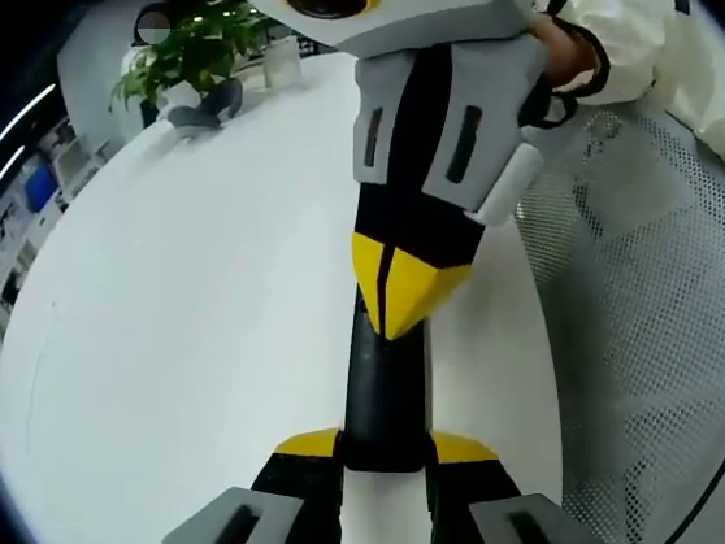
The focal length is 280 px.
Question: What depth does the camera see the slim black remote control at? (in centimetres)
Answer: 11.3

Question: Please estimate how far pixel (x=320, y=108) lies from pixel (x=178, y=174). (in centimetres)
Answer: 25.3

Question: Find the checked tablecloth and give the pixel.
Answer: No checked tablecloth in this image

